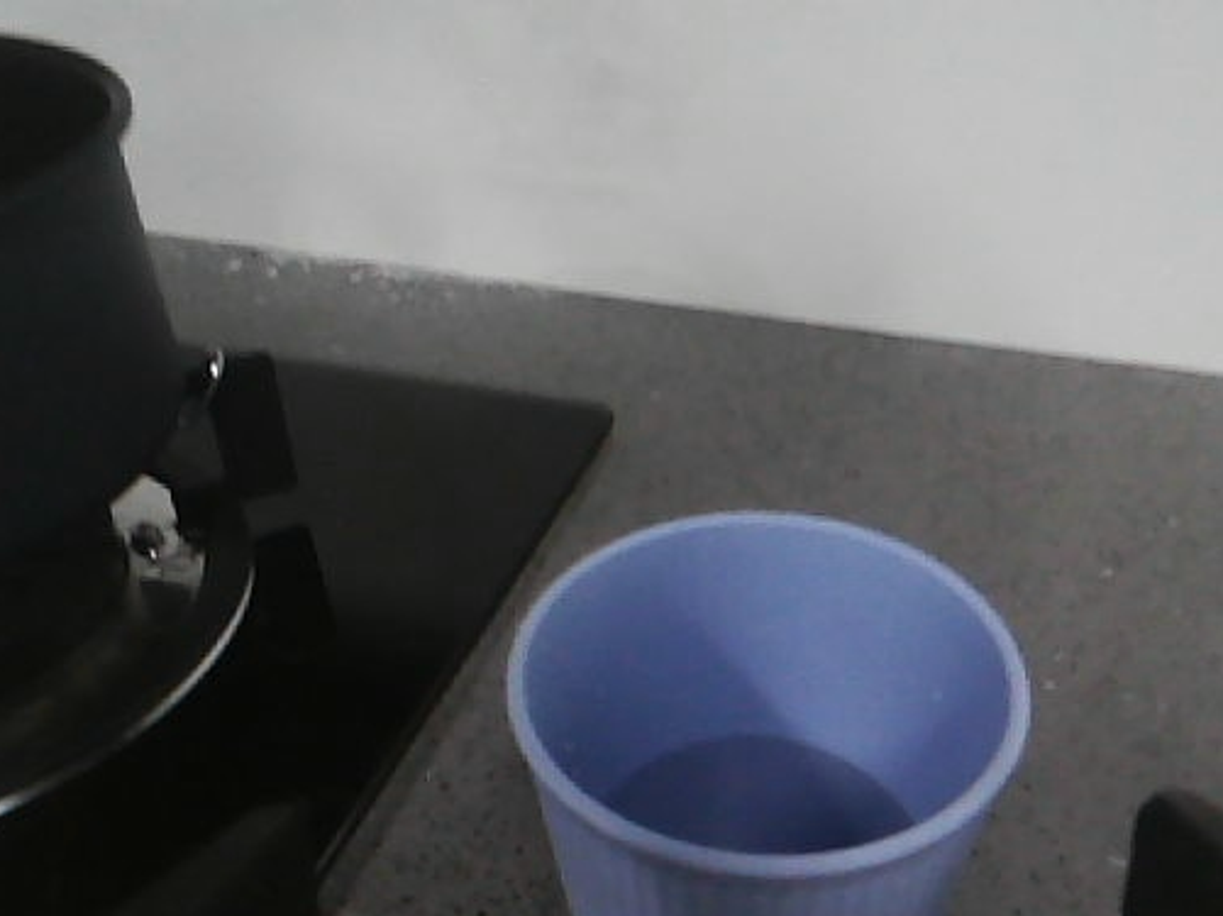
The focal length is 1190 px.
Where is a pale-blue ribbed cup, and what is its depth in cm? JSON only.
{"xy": [762, 831], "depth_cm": 24.8}
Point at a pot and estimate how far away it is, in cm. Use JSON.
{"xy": [35, 321], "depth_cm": 25.0}
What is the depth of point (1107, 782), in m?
0.312
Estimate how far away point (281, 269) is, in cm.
53.0
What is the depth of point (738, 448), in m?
0.433
